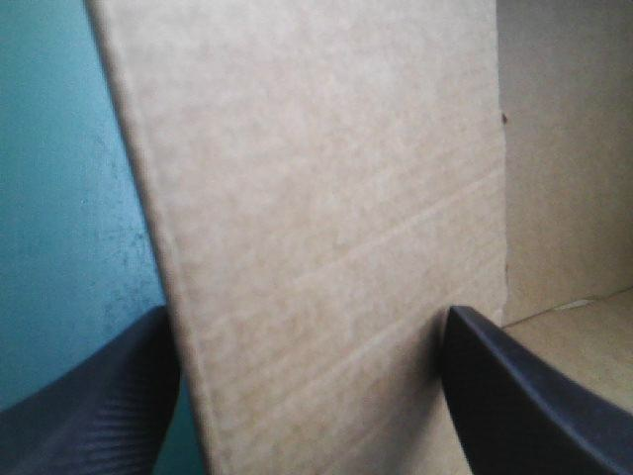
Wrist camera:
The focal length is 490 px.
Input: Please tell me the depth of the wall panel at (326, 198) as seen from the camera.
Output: 95 mm.
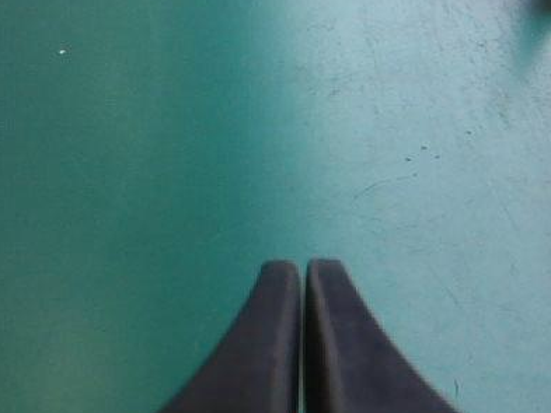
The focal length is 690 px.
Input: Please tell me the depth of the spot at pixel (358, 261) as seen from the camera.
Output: 352 mm.
